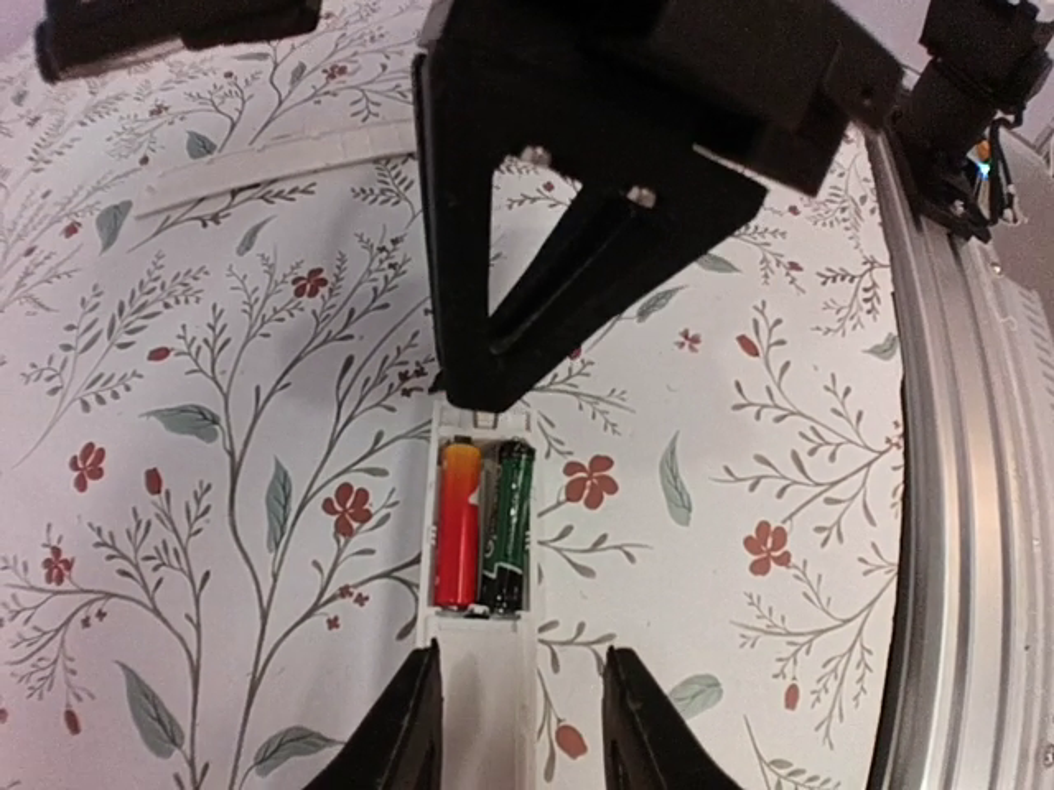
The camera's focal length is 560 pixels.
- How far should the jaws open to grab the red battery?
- 10 mm
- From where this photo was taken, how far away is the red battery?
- 146 mm
